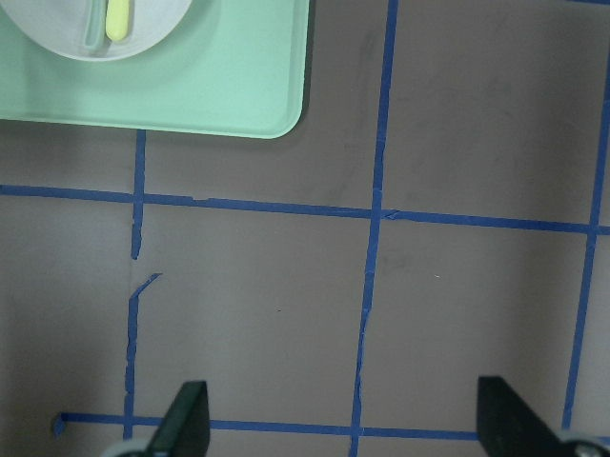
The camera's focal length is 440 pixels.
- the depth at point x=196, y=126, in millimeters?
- That's 446 mm.
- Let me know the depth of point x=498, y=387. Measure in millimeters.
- 134 mm from the camera.
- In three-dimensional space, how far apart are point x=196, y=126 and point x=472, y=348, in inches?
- I'd say 14.8 in.
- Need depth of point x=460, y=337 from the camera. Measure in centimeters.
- That's 48.0 cm.
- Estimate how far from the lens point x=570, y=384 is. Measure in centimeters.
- The camera is 49.0 cm from point x=570, y=384.
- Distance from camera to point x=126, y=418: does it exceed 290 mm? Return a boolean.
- True
